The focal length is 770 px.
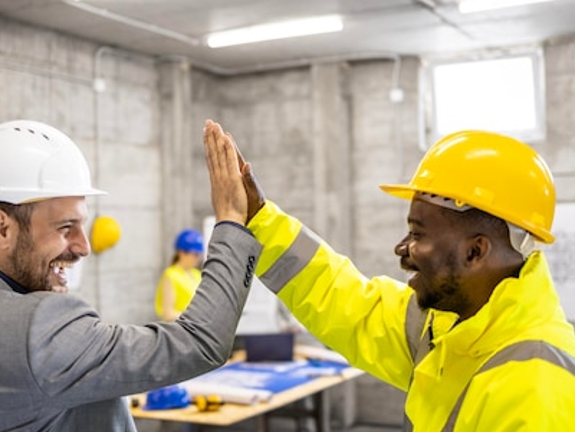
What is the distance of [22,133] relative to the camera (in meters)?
2.01

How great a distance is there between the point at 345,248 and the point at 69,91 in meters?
3.26

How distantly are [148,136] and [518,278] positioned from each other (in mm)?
6461

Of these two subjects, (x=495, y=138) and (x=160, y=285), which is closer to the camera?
(x=495, y=138)

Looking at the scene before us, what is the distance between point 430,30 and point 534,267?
563cm

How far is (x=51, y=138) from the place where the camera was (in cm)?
203

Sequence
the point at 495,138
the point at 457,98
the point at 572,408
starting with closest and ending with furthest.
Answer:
1. the point at 572,408
2. the point at 495,138
3. the point at 457,98

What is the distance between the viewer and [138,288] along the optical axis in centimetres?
766

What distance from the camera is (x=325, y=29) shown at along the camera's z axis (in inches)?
272

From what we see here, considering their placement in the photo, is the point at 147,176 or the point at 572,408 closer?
the point at 572,408

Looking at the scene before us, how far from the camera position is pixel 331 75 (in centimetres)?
828

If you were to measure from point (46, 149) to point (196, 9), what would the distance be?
441 centimetres

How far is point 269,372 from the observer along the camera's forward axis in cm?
616

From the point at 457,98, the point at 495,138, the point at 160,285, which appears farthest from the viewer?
the point at 457,98

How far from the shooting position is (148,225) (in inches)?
309

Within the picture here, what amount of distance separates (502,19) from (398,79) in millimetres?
1671

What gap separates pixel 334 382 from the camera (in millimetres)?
6057

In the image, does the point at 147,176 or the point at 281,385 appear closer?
the point at 281,385

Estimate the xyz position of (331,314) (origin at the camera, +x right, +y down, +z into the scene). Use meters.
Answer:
(0.13, 0.30, 2.33)

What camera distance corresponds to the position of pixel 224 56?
26.4 feet

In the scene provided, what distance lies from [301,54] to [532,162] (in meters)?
6.35

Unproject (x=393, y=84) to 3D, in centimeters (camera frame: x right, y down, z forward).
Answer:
(112, -140, 823)

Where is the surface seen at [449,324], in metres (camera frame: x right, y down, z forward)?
(0.43, 0.29, 2.05)
